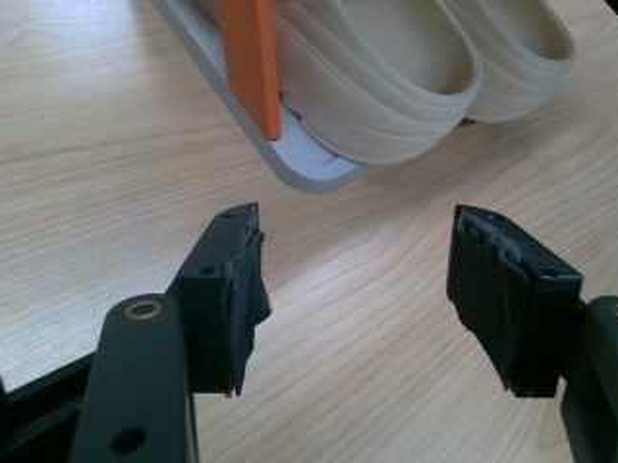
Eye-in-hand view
- distance from camera to the spot at pixel (284, 271)? Answer in a sentence.
- The z-distance from the camera to the spot at pixel (284, 271) is 18.9 cm.
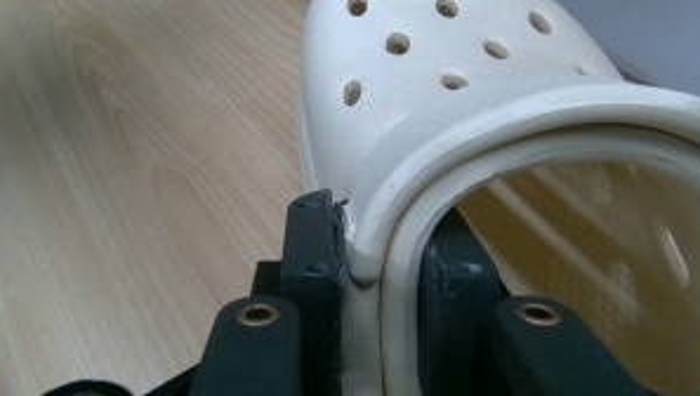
- distance from camera to the spot at pixel (135, 350)? Answer in a sentence.
- The z-distance from the camera to the spot at pixel (135, 350) is 21.9 cm.
